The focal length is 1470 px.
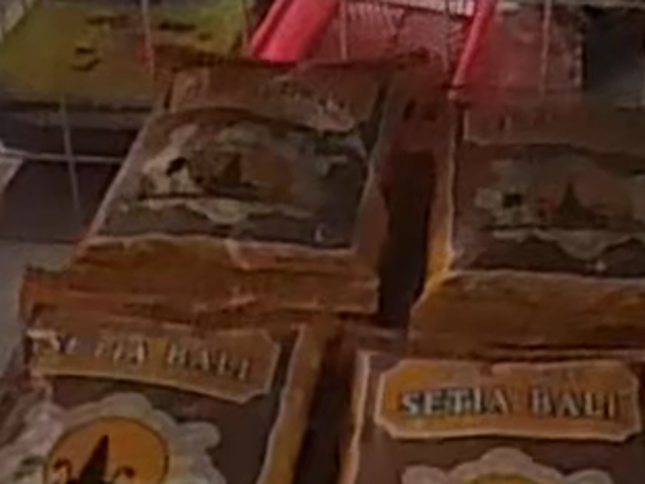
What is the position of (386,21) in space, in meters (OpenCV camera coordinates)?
(0.044, -0.152, 1.019)

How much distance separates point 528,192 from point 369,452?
0.488 feet

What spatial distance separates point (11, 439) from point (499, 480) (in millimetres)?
185

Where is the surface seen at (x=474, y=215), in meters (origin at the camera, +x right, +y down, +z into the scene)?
(0.066, -0.011, 0.632)

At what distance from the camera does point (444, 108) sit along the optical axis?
72.2cm

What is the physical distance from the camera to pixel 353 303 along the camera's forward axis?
2.022 feet

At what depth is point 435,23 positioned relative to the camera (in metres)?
1.017

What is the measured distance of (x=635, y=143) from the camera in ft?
2.225

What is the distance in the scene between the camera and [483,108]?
706 mm

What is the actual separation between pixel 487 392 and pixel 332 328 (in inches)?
3.10

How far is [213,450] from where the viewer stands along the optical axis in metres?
0.550

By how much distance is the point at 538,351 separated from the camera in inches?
23.02

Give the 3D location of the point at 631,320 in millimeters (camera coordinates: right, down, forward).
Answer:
(128, 32, 605)

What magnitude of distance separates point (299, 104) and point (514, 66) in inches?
12.00

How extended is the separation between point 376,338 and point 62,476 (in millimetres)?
147

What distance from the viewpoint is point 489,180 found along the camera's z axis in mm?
647

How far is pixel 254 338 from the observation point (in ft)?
1.968
